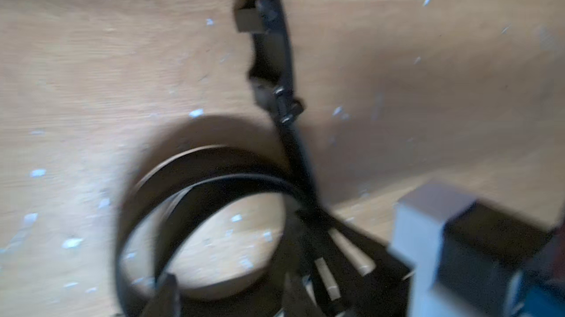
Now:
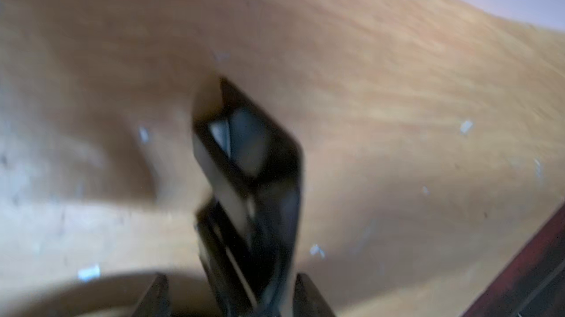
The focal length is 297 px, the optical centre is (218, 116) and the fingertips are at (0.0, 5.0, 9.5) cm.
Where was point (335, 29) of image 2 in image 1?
out of view
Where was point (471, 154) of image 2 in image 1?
[448, 23]
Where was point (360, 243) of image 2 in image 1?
[376, 109]
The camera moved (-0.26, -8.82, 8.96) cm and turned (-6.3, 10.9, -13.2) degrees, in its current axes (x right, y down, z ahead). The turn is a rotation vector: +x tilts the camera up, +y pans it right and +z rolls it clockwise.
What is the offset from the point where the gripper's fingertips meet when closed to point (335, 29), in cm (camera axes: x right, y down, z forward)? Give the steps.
Match in image 1: out of view, so can't triangulate
Estimated depth ≈ 10.3 cm
Right of the camera ≈ 4.1 cm
Down from the camera ≈ -2.8 cm
Offset = (right, down, depth) − fingertips = (4.1, -2.8, 10.3) − (0.0, 5.0, 9.5) = (4.1, -7.8, 0.8) cm
Would closing now pinch that exact spot? no
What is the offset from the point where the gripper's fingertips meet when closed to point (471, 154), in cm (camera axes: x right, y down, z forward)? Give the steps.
Match in image 1: (448, 23)
Lens distortion: small, but non-square pixels can throw off triangulation
Estimated depth ≈ 21.0 cm
Right of the camera ≈ 18.0 cm
Down from the camera ≈ 2.5 cm
Offset = (right, down, depth) − fingertips = (18.0, 2.5, 21.0) − (0.0, 5.0, 9.5) = (18.0, -2.5, 11.5) cm
Would closing now pinch that exact spot? no
